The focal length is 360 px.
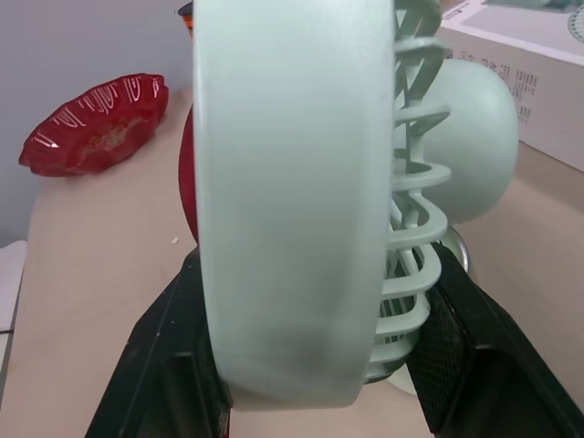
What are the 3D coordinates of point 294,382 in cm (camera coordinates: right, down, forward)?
(0.0, 2.9, 6.3)

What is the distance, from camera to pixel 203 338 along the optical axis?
0.187ft

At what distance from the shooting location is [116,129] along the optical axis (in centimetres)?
51.5

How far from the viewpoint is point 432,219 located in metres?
0.064

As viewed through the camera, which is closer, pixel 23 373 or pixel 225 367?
pixel 225 367

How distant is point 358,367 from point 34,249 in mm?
487

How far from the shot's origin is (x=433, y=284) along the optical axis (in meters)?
0.064

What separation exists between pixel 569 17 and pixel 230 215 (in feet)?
1.205

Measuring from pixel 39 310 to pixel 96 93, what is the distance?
0.360 meters

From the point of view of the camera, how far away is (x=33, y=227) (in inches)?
18.01

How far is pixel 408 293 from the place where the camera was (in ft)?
0.202

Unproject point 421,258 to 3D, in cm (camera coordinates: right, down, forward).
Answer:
(2.4, 0.7, 6.7)

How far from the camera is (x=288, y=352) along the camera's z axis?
0.060 meters

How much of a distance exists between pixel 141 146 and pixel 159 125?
0.063 meters

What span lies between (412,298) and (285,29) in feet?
0.166

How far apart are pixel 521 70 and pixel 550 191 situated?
10.1 centimetres

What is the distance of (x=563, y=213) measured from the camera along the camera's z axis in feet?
0.879

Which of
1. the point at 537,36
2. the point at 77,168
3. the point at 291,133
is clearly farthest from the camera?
the point at 77,168

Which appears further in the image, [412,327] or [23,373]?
[23,373]

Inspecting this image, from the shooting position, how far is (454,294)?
0.209ft

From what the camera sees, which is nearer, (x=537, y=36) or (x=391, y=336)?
(x=391, y=336)

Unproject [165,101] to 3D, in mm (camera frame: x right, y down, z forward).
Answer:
(-196, -180, 550)

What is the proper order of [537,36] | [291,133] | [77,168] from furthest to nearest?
[77,168] > [537,36] > [291,133]
